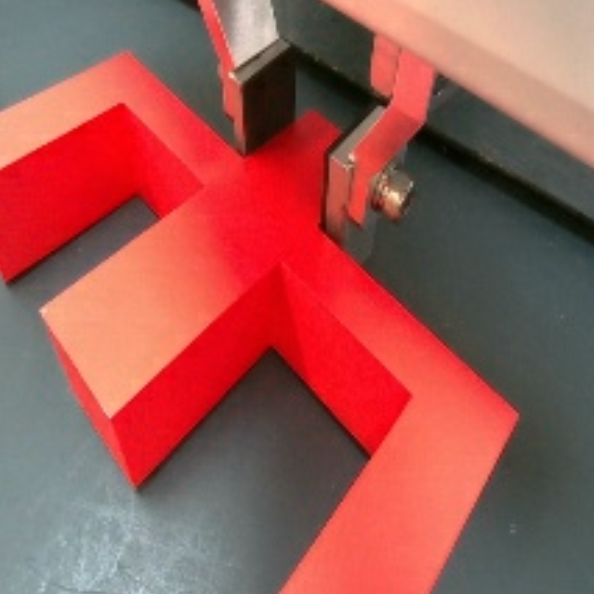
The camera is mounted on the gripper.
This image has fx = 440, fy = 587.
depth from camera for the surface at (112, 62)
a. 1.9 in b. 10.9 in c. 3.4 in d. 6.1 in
d. 6.1 in
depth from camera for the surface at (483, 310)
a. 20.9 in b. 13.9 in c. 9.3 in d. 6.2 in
d. 6.2 in
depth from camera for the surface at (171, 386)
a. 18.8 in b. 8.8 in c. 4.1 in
c. 4.1 in
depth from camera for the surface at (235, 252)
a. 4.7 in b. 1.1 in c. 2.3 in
a. 4.7 in
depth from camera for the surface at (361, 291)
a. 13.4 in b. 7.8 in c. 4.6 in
c. 4.6 in
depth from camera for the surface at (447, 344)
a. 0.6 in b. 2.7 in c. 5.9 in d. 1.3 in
c. 5.9 in
